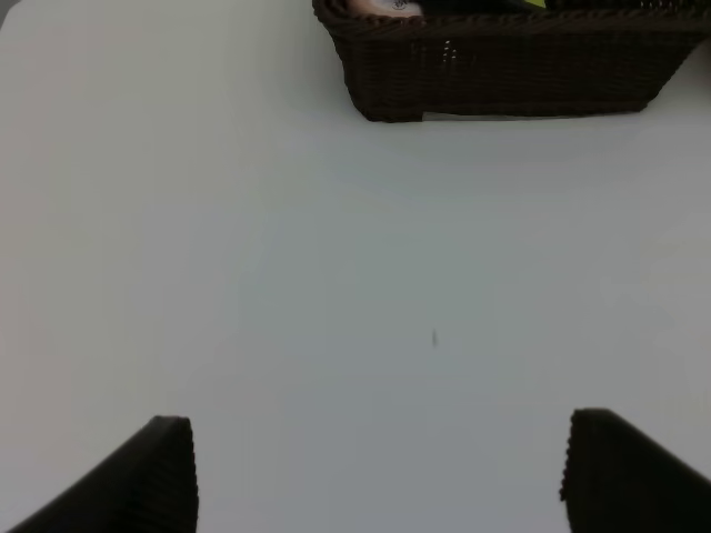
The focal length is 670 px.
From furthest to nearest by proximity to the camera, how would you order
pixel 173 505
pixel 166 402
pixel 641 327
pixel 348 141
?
pixel 348 141
pixel 641 327
pixel 166 402
pixel 173 505

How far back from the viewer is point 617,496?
0.102 meters

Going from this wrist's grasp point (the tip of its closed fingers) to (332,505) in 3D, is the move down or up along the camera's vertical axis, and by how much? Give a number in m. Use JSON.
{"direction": "down", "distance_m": 0.091}

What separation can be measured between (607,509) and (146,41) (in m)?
0.565

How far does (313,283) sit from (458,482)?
15.3cm

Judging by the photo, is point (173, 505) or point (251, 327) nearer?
point (173, 505)

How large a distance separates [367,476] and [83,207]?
268 mm

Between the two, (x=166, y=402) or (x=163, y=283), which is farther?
(x=163, y=283)

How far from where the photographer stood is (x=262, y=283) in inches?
17.11

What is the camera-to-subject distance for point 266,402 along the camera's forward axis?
38.6 centimetres

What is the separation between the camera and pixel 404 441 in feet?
1.228

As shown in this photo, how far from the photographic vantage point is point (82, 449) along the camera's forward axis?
0.367 m

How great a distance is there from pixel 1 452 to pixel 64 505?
323 mm

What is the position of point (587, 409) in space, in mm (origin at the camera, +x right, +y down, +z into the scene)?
(129, 78, 387)

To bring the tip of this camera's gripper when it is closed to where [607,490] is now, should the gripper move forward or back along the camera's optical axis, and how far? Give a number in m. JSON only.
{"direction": "back", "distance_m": 0.018}

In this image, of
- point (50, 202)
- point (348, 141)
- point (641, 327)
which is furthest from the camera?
point (348, 141)

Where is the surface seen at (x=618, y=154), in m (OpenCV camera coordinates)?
(0.195, -0.089, 0.516)

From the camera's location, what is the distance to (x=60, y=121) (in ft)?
1.684

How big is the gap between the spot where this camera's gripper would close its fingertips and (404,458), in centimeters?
25.6

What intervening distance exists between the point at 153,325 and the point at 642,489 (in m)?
0.359

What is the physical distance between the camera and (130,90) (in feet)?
1.760

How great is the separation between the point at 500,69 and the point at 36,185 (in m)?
0.337

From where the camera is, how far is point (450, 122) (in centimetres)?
53.0

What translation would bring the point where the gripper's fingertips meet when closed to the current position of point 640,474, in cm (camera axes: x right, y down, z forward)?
(3.6, -0.2, -2.8)

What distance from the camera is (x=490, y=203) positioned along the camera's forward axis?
482mm

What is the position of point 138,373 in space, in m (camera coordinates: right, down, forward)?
(-0.130, 0.059, 0.394)

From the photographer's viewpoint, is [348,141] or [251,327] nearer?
[251,327]
